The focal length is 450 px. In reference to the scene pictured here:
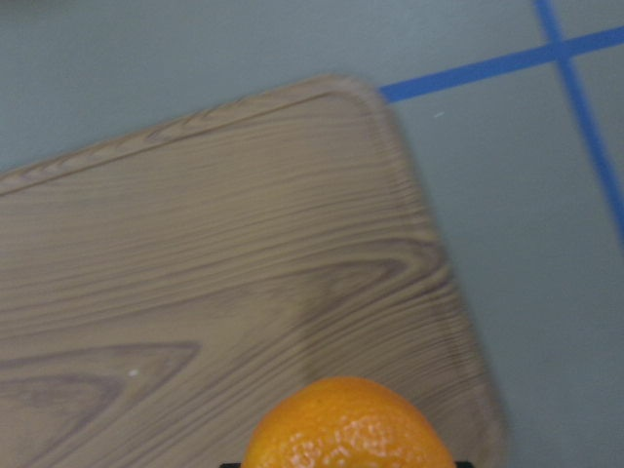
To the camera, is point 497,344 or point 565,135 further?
point 565,135

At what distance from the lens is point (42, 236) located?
0.21m

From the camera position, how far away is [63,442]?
194 millimetres

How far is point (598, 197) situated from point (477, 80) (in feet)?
0.29

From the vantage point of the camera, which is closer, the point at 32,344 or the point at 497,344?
the point at 32,344

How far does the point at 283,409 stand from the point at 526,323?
5.67 inches

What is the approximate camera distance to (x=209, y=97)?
235 mm

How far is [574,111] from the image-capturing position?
24.6cm

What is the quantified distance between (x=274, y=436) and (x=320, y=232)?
0.11 metres

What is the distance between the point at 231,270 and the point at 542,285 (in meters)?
0.15

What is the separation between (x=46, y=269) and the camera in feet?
0.67

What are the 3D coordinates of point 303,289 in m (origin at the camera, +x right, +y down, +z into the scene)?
(-0.004, 0.025, 0.213)

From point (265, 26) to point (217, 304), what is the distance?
0.15 meters

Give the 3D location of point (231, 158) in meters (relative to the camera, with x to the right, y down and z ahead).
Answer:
(-0.039, -0.038, 0.220)

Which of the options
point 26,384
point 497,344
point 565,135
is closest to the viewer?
point 26,384

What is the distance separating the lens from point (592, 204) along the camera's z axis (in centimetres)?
23.8

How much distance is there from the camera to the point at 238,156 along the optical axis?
0.22m

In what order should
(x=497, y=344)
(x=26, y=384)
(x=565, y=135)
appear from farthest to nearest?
(x=565, y=135) > (x=497, y=344) > (x=26, y=384)

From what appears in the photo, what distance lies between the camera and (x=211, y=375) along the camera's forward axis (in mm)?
203

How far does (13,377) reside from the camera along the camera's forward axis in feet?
0.65

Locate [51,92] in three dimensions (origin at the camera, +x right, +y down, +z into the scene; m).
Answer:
(-0.133, -0.074, 0.231)

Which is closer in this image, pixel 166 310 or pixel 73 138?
pixel 166 310

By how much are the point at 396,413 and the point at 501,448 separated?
11.1cm
